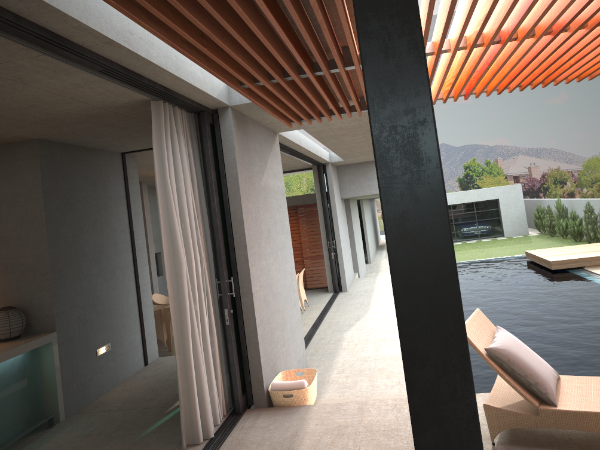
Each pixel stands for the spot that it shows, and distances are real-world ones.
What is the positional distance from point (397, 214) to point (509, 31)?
280cm

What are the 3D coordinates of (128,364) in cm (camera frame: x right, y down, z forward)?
(-221, 178, 698)

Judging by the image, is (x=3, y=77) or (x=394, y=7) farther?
(x=3, y=77)

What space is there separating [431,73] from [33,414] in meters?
4.99

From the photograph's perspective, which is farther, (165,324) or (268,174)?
(165,324)

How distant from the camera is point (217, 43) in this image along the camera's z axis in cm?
274

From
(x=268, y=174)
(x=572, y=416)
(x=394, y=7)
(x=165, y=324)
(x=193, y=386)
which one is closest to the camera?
(x=394, y=7)

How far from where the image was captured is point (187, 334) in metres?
4.57

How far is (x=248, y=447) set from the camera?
4447 millimetres

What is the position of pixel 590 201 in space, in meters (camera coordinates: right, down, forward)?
(12.00, -0.97, 21.79)

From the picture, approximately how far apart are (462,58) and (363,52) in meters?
3.16

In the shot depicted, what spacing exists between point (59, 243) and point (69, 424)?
1844 millimetres

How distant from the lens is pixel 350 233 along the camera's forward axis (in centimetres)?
1748

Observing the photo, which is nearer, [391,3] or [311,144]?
[391,3]

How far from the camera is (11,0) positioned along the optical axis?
2360mm

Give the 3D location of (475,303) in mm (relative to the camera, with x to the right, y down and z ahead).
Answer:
(3323, 1468, 10118)

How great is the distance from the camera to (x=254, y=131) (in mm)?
6056

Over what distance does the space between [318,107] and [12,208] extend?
3486 mm

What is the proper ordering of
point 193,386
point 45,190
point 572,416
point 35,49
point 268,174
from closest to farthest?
point 35,49 < point 572,416 < point 193,386 < point 45,190 < point 268,174

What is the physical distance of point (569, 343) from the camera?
6.99 metres

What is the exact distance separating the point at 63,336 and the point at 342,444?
3.25 meters

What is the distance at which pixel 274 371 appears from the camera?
18.7 feet

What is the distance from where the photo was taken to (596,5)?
297cm
